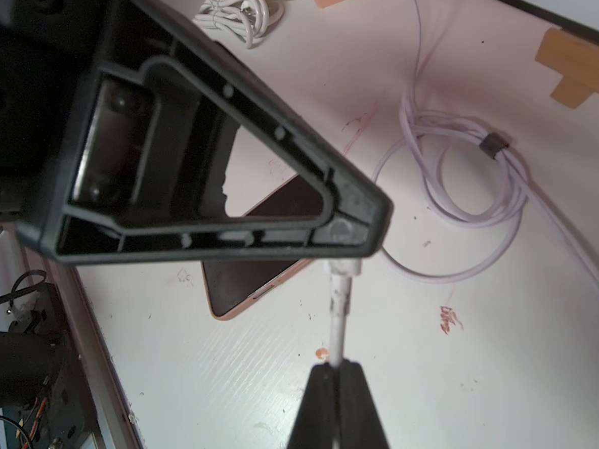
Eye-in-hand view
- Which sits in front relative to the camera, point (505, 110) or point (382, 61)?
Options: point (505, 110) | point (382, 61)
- point (505, 110)
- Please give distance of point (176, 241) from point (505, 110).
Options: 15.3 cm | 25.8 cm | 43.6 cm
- 25.8 cm
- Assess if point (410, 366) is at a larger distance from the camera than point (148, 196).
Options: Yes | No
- Yes
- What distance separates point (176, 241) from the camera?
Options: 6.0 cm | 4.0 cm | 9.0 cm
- 9.0 cm
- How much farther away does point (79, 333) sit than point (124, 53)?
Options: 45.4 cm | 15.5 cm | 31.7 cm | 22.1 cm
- 31.7 cm
